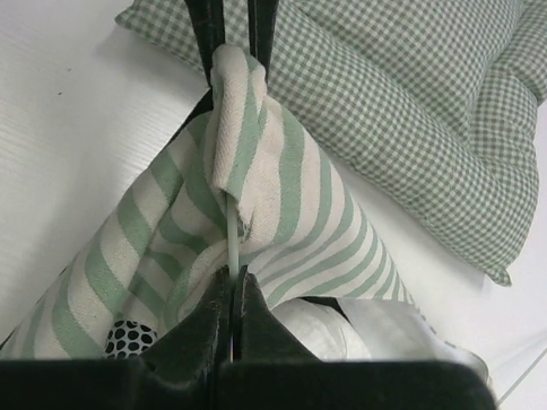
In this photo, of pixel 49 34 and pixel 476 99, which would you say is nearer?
pixel 49 34

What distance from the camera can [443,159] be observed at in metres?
0.347

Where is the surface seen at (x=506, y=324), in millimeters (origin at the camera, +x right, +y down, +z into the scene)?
(232, 119, 442)

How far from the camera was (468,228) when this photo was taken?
1.206ft

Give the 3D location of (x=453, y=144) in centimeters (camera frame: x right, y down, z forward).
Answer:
(14.2, -4.8, 35.7)

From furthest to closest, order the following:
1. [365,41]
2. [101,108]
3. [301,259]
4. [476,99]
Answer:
1. [476,99]
2. [365,41]
3. [101,108]
4. [301,259]

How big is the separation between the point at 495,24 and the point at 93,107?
33.8cm

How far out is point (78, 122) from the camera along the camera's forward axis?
0.283 m

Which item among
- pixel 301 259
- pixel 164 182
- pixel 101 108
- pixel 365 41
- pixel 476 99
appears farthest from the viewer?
pixel 476 99

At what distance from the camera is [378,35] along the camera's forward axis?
13.50 inches

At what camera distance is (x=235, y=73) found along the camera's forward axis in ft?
0.451

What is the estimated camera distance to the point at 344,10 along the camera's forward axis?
0.333 m

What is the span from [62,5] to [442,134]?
11.31 inches

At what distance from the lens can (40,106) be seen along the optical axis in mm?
274

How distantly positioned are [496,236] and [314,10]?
9.20 inches

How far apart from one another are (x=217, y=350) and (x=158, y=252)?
0.258 feet

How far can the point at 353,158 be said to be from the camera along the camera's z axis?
0.339 m

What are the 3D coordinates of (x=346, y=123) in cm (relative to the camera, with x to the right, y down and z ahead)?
(5.1, -5.7, 32.0)

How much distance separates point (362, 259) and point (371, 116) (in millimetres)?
159

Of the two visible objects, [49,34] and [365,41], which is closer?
[49,34]

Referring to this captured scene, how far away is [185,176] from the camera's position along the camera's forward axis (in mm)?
150

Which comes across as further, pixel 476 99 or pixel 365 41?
pixel 476 99

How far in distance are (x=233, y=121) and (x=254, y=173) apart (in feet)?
0.058
